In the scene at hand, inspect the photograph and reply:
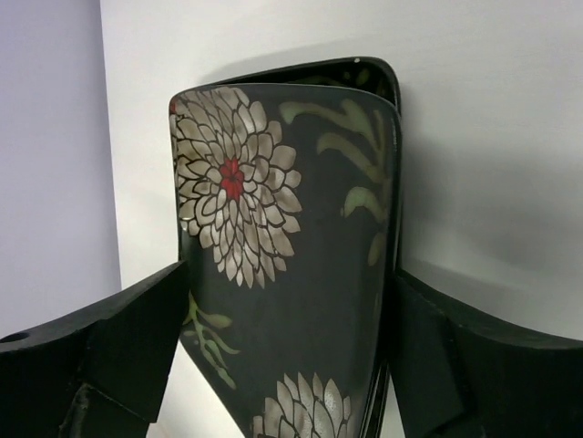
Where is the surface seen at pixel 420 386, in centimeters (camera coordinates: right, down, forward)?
(3.4, 4.4, 9.6)

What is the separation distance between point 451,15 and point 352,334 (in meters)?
0.124

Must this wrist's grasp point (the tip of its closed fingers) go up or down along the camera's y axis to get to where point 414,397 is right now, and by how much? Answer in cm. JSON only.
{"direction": "down", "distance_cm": 3.1}

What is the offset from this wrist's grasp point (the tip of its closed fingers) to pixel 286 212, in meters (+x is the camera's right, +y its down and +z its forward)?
(0.002, -0.023, 0.007)

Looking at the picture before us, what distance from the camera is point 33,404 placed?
0.204 ft

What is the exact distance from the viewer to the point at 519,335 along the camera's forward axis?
7.2 centimetres

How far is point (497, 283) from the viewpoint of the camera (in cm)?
13.1

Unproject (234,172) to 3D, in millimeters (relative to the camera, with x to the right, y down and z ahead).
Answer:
(-30, -25, 186)

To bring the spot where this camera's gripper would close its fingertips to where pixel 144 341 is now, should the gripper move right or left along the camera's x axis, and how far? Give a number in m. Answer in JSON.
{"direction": "left", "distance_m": 0.039}

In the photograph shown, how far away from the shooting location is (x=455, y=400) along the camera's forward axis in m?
0.076

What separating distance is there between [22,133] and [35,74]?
0.068m

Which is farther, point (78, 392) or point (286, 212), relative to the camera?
point (286, 212)

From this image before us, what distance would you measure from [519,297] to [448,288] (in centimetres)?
2.6

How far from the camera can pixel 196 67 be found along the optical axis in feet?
0.873

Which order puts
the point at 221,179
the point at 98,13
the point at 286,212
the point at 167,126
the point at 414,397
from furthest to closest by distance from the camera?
the point at 98,13
the point at 167,126
the point at 221,179
the point at 286,212
the point at 414,397

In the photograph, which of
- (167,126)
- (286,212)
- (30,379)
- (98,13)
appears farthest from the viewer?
(98,13)

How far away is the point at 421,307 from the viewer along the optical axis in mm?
95

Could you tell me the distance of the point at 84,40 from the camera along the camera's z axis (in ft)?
1.375

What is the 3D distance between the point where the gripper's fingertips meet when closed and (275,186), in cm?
3.6

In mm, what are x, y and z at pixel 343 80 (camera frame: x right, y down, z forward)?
(20, -56, 142)

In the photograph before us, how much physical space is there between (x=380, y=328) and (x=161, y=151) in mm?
270

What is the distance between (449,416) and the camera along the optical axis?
0.078m

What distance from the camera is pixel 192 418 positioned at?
1.172 ft

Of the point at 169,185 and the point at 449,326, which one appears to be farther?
the point at 169,185

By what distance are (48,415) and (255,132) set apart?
0.128 metres

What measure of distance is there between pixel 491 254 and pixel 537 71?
0.063 m

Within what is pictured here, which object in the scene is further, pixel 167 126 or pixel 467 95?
pixel 167 126
